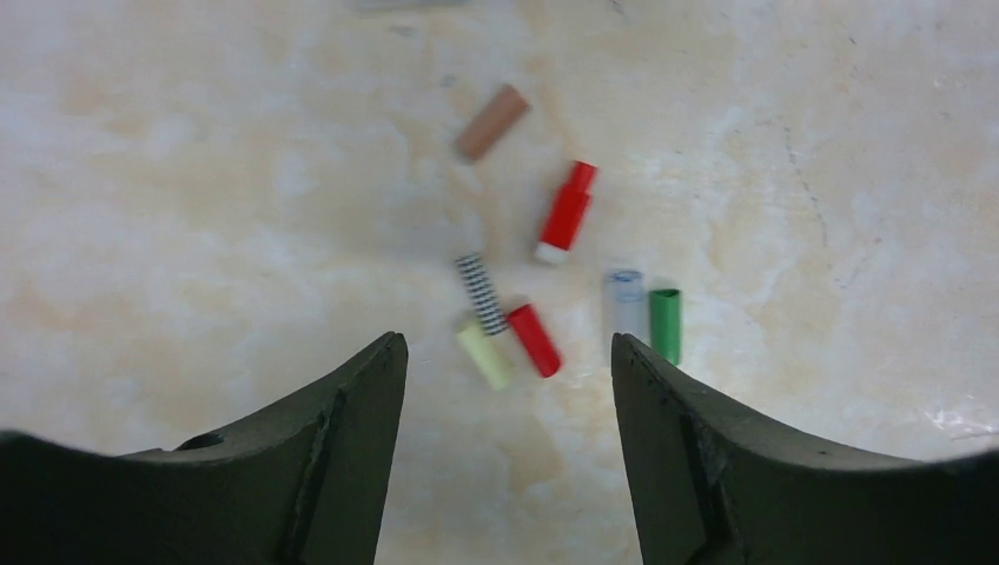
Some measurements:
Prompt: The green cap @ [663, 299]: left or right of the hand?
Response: Right!

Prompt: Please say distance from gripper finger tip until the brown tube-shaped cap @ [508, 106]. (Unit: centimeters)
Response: Around 9.3 centimetres, I'd say.

